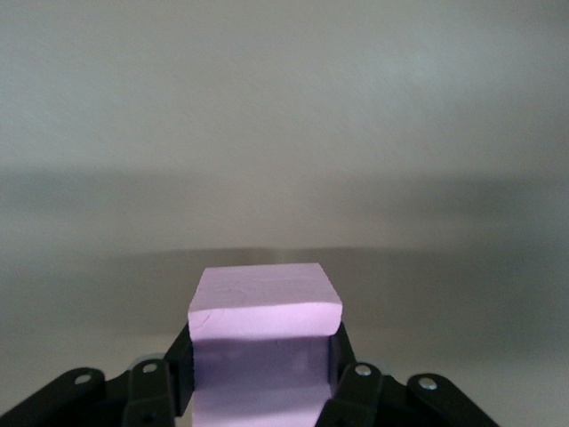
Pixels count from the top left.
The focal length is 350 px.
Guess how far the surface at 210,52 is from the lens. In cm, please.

22.6

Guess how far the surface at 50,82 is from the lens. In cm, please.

22.1

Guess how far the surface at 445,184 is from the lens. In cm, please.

26.1

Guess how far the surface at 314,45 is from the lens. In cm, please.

23.2

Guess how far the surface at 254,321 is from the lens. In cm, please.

13.5

